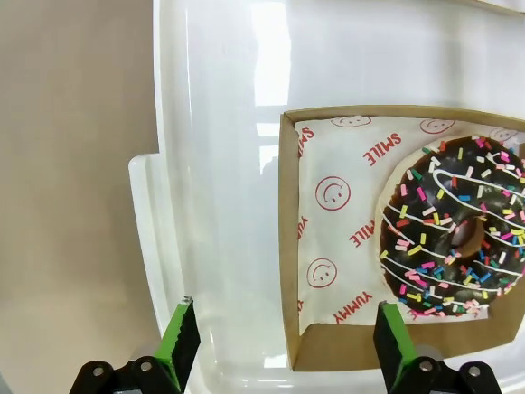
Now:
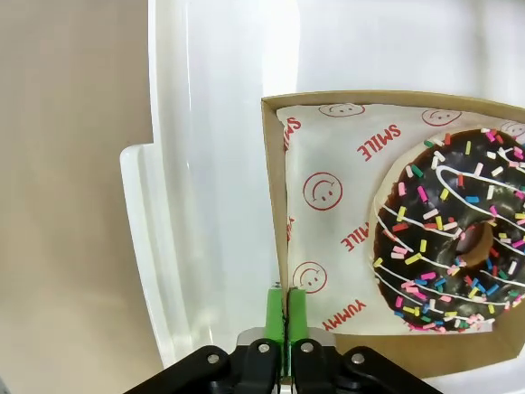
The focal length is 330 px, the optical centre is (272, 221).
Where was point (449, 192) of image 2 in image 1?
[444, 192]
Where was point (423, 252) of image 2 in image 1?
[423, 244]
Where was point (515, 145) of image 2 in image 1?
[502, 149]
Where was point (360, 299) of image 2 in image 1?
[367, 291]
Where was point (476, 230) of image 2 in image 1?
[469, 226]
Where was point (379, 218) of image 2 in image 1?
[384, 215]
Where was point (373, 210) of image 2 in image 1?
[378, 209]
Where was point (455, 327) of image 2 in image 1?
[453, 312]
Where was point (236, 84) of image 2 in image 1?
[255, 98]
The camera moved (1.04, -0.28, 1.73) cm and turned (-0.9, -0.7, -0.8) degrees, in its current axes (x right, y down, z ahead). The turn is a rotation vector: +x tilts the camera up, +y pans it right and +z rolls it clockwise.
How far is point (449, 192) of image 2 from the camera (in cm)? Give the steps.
Match in image 1: (444, 192)
Lens distortion: too large to triangulate
Depth: about 10.6 cm
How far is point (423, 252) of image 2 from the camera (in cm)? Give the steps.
Match in image 1: (423, 244)
Lens distortion: too large to triangulate
Depth: about 11.4 cm
